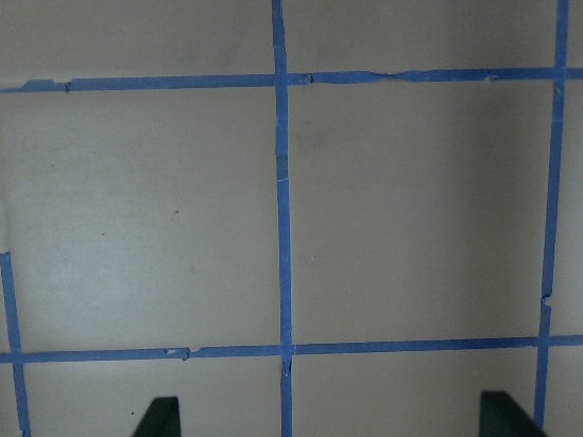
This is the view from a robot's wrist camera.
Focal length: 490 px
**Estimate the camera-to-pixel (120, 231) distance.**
Around 43.5 cm.

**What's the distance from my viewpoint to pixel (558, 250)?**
Around 44.6 cm.

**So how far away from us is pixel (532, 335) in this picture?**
Around 45.6 cm.

